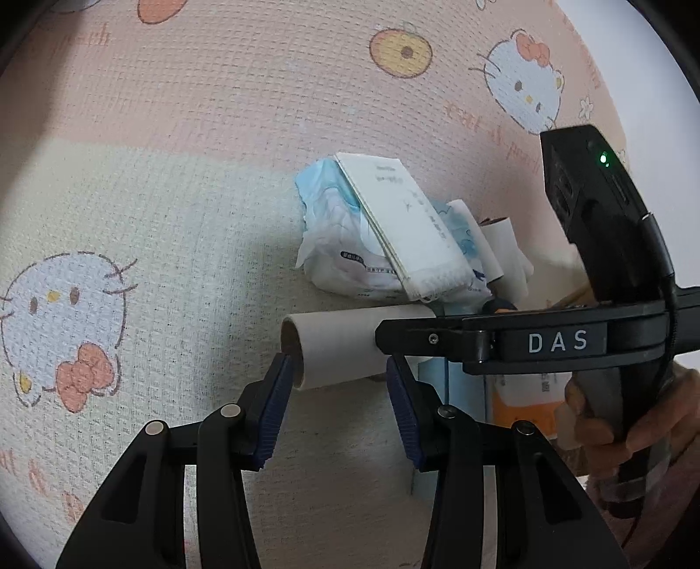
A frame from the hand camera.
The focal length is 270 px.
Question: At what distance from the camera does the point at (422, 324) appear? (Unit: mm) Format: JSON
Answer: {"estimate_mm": 120}

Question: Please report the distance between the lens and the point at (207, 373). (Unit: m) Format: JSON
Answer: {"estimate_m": 0.139}

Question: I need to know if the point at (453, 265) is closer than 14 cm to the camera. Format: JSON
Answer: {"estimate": false}

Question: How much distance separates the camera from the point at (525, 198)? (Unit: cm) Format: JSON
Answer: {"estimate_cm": 34.7}

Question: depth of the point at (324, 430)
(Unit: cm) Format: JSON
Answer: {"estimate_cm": 15.5}

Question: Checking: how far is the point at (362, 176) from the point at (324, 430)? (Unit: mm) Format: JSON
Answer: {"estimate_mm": 188}

